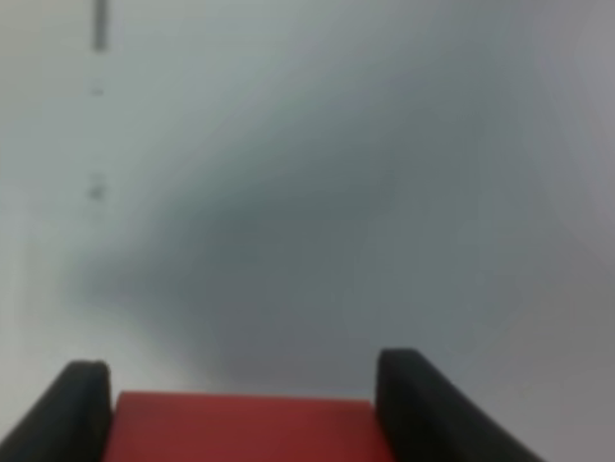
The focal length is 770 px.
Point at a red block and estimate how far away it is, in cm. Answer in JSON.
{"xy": [182, 449], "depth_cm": 11.3}
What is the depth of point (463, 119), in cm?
17.6
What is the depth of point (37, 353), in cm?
18.8
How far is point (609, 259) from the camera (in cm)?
17.7
